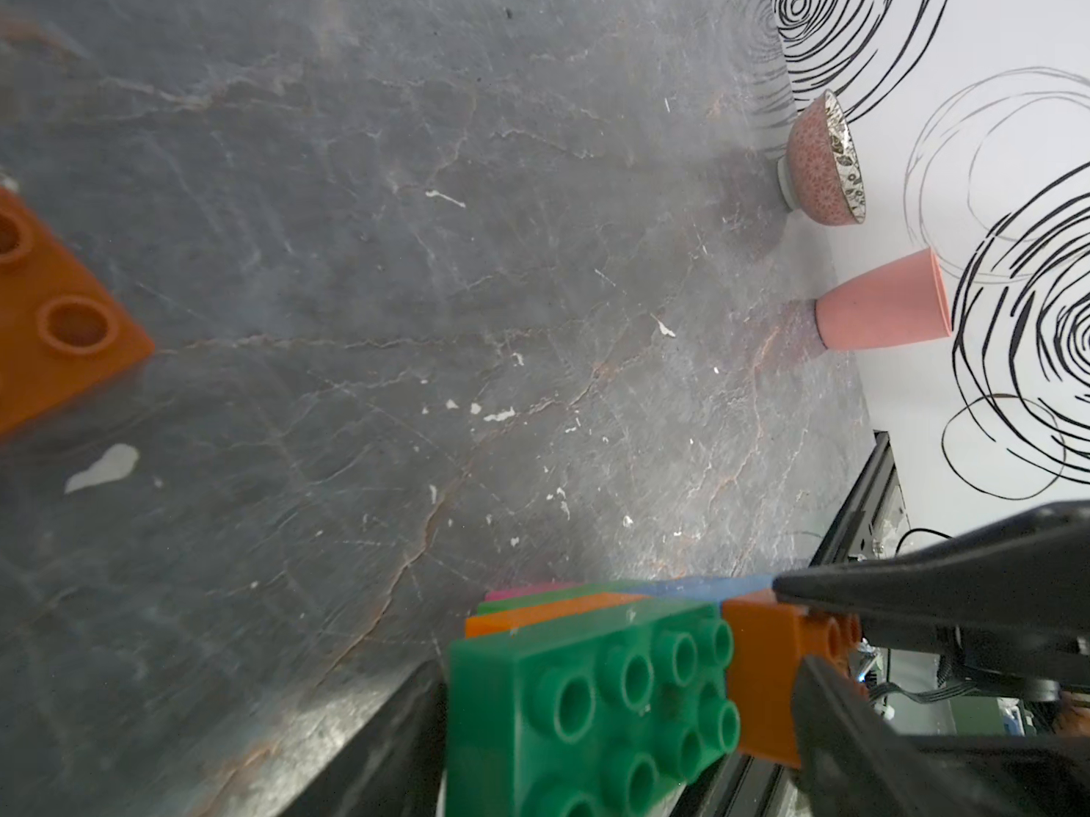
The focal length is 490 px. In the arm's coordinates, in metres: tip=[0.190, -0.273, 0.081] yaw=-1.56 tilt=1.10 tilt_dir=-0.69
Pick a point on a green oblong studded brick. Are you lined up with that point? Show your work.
Green oblong studded brick: at (590, 711)
Spot straight below the gripper: (619, 673)
Gap right in the picture ≈ -0.014 m
Gap up in the picture ≈ -0.003 m
Picture right, in the arm's axes = (cos(yaw), sin(yaw)) = (cos(-1.56), sin(-1.56)) = (0.011, -1.000)
Picture up, in the arm's axes = (-sin(yaw), cos(yaw)) = (1.000, 0.011)
Move = gap right × picture right + gap up × picture up = -0.014 × (0.011, -1.000) + (-0.003) × (1.000, 0.011) = (-0.003, 0.014) m
New position = tip + move = (0.190, -0.273) + (-0.003, 0.014) = (0.187, -0.259) m
Distance to move = √((-0.003)² + 0.014²) = 0.014 m
Lined up (within 0.02 m)? 0.014 < 0.02, so yes
